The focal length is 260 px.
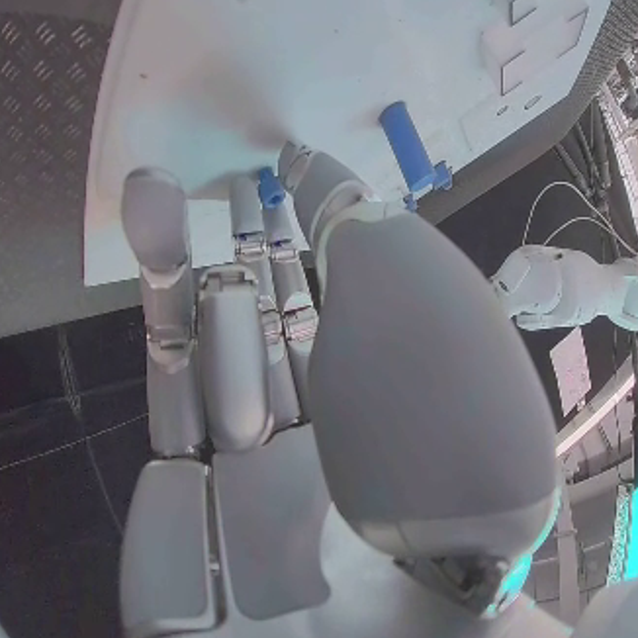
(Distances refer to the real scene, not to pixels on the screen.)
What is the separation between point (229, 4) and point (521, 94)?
242 mm

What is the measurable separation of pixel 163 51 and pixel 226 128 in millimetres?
44

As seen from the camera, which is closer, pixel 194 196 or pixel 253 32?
pixel 253 32

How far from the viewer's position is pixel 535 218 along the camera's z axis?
1.906 feet

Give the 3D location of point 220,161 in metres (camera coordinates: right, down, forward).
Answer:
(-0.051, -0.061, 0.118)

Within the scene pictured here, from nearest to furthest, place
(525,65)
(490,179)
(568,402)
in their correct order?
(525,65), (490,179), (568,402)

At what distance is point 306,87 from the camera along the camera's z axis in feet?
0.32

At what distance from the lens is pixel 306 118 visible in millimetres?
117

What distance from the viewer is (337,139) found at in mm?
146

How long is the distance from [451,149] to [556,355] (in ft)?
3.74

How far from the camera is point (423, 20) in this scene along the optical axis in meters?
0.08

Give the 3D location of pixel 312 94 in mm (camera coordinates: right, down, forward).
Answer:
(-5, -83, 104)

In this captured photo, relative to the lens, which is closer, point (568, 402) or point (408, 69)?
point (408, 69)

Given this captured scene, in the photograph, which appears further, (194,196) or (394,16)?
(194,196)

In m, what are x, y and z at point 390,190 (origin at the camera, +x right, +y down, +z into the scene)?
(0.079, -0.114, 0.270)

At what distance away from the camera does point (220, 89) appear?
80 millimetres

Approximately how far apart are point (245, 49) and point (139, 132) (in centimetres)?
4.8

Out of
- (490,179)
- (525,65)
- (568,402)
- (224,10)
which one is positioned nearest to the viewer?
(224,10)

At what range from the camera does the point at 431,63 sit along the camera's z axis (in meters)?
0.10

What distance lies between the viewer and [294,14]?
2.53 inches

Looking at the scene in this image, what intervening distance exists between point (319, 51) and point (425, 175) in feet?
0.22

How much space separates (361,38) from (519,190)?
0.78 metres

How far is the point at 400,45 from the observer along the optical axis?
3.54 inches
